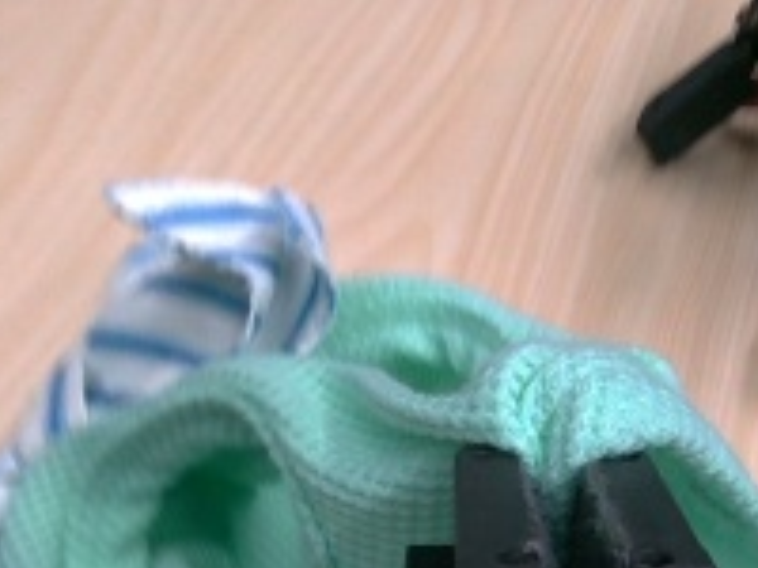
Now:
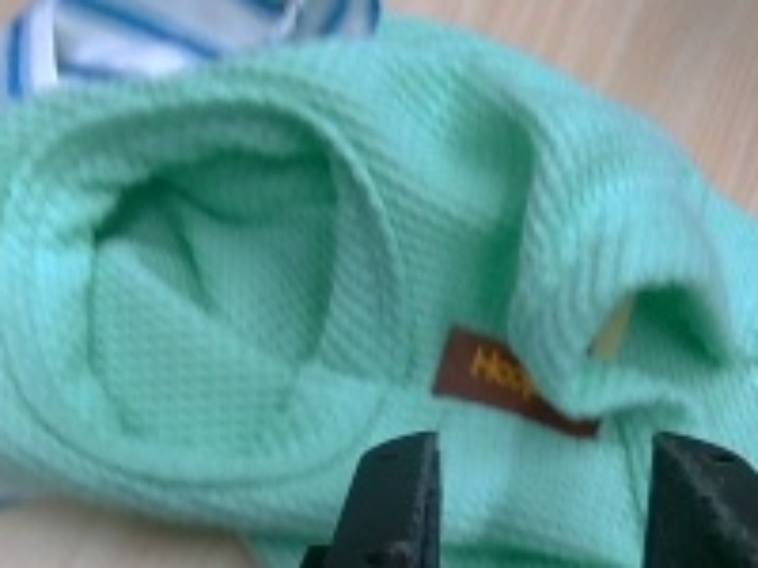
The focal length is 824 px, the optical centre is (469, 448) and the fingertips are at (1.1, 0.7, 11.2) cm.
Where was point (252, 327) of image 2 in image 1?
out of view
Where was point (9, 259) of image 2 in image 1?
out of view
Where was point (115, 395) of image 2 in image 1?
out of view
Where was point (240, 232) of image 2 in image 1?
[267, 526]
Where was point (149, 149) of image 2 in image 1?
[161, 457]
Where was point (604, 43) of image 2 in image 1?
[556, 302]
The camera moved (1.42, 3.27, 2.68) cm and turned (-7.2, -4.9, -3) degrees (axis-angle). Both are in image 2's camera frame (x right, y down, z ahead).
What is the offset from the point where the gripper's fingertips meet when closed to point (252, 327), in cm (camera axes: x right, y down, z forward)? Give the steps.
Match in image 1: out of view, so can't triangulate
Depth ≈ 14.8 cm
Right of the camera = (x - centre x) × depth / focal length = (252 - 469) × 14.8 / 824 = -3.9 cm
Down from the camera = (y - centre y) × depth / focal length = (327 - 448) × 14.8 / 824 = -2.2 cm
Offset = (right, down, depth) - fingertips = (-3.9, -2.2, 14.8) - (1.1, 0.7, 11.2) = (-5.0, -2.9, 3.6) cm
Would closing now pinch that exact spot? no
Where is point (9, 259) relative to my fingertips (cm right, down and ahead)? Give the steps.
Match in image 1: out of view, so can't triangulate
Depth ≈ 13.1 cm
Right of the camera = (x - centre x) × depth / focal length = (9 - 469) × 13.1 / 824 = -7.3 cm
Down from the camera = (y - centre y) × depth / focal length = (259 - 448) × 13.1 / 824 = -3.0 cm
Offset = (right, down, depth) - fingertips = (-7.3, -3.0, 13.1) - (1.1, 0.7, 11.2) = (-8.4, -3.7, 1.9) cm
Would closing now pinch that exact spot? no
